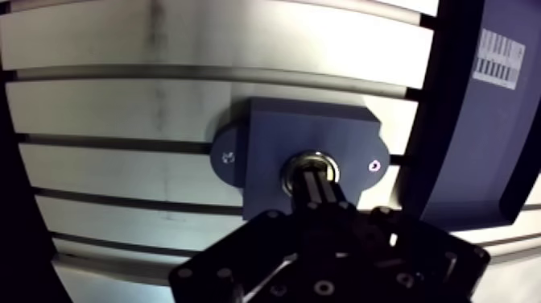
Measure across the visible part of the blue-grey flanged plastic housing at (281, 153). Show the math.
Physical size ≈ 10.7 cm
Endpoints: (211, 163), (383, 140)
Size in the image = √((383 - 211)² + (163 - 140)²) = 174 px
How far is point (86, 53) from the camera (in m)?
0.161
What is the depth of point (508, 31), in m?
0.152
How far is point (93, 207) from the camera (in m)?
0.220
